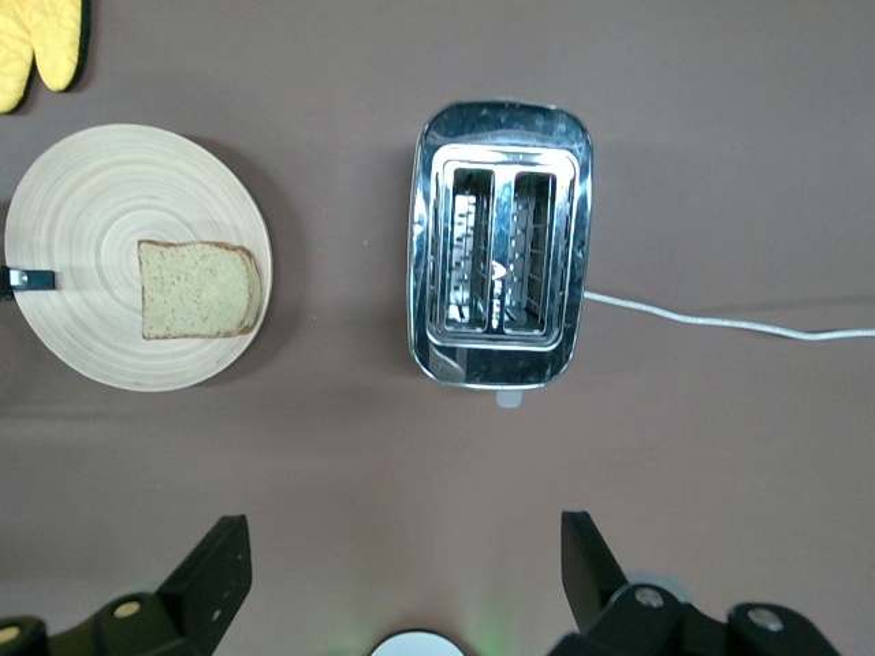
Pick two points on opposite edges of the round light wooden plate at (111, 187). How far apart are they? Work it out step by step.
Actual size ≈ 30.0 cm
Edges: (138, 126), (138, 390)
Size in pixels = 390 - 126 = 264 px
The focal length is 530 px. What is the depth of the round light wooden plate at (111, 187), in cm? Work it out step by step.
Distance from the camera = focal length × actual size / size in pixels = 530 × 30.0 / 264 = 60.2 cm
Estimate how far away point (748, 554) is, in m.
0.702
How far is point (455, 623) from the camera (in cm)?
72.1
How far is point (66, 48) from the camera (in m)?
0.577
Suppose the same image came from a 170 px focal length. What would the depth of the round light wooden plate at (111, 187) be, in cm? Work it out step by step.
Distance from the camera = focal length × actual size / size in pixels = 170 × 30.0 / 264 = 19.3 cm
